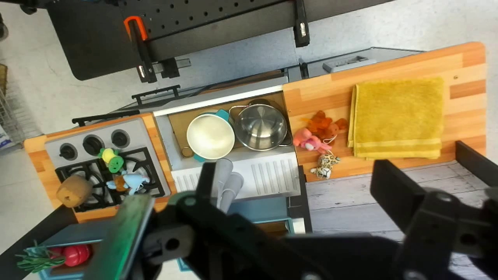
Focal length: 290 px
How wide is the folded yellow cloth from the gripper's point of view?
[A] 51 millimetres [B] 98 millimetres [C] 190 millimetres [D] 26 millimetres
C
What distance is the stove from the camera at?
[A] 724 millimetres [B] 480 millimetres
A
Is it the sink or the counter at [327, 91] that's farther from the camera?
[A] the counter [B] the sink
B
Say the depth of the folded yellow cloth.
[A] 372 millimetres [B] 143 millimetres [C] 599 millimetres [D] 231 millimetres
C
